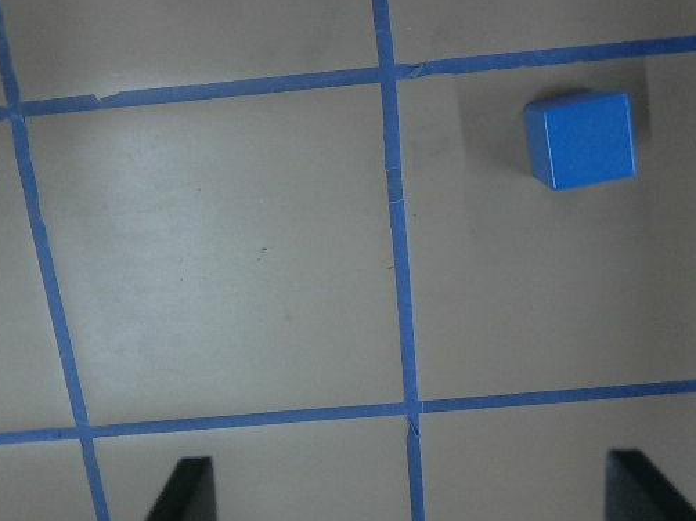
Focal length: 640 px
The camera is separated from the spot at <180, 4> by 40.4 centimetres.
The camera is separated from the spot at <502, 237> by 43.9 centimetres.
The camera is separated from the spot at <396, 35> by 40.4 centimetres.
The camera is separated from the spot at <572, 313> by 45.4 centimetres.
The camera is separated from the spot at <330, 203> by 43.6 centimetres.
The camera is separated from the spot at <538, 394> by 47.2 centimetres.
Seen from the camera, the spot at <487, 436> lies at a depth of 48.3 centimetres.
